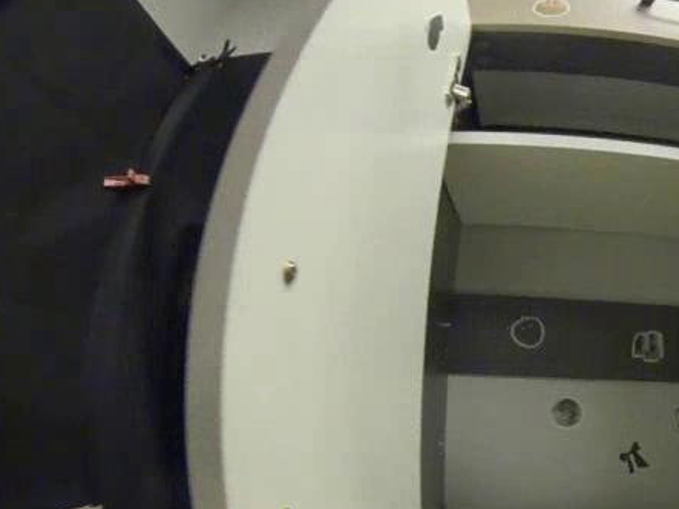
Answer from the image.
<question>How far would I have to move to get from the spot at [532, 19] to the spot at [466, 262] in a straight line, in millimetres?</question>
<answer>Around 378 millimetres.</answer>
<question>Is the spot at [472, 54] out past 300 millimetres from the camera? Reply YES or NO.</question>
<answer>YES</answer>
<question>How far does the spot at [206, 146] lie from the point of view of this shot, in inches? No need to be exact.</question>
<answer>It's 42 inches away.</answer>
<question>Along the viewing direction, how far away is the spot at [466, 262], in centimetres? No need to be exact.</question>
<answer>67 centimetres from the camera.</answer>
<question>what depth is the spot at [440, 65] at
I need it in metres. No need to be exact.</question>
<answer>About 0.38 metres.</answer>
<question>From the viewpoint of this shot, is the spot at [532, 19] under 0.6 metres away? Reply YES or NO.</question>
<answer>YES</answer>
